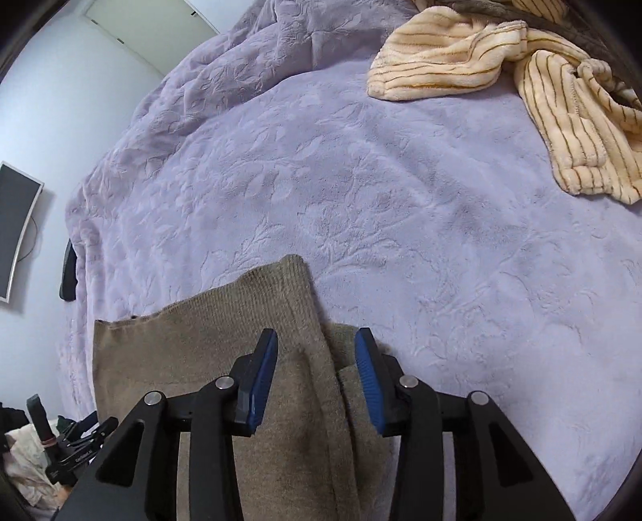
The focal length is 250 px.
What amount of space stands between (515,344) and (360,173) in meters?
0.177

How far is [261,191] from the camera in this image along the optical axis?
23.1 centimetres

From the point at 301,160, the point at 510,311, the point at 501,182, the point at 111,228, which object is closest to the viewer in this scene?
the point at 510,311

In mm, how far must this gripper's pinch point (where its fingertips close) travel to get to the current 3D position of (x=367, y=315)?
43

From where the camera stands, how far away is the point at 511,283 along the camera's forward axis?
123 millimetres

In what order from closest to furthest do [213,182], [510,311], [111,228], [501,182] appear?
[510,311] → [501,182] → [213,182] → [111,228]

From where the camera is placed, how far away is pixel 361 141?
207 millimetres

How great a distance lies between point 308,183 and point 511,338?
0.203 metres

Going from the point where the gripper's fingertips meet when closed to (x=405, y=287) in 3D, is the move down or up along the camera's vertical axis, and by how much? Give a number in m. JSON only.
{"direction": "up", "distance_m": 0.027}

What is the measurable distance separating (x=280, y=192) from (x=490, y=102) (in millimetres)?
250

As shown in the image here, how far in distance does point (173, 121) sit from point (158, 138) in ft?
0.147

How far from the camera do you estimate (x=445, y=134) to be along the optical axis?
0.579 feet

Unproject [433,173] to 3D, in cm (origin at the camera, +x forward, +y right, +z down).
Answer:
(16.9, 9.3, -7.9)

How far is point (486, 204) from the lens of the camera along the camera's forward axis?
14.5 centimetres

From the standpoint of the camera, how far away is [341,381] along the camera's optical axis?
14.2cm

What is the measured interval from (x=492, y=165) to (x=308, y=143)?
18.0cm

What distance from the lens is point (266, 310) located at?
0.171 metres

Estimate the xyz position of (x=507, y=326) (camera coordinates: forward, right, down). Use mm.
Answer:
(118, 120, 34)

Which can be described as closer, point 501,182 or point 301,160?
point 501,182

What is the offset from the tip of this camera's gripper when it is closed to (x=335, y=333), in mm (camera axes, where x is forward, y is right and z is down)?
(28, 11, 4)

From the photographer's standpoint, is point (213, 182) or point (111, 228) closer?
point (213, 182)

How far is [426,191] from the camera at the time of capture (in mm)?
167

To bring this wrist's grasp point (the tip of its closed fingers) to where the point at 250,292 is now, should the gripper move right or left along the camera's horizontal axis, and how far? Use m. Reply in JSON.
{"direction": "left", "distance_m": 0.050}

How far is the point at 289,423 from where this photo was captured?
0.437 feet

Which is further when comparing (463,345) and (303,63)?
(303,63)

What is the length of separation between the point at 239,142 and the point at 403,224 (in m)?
0.243

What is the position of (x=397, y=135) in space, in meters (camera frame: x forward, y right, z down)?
(0.196, 0.075, -0.128)
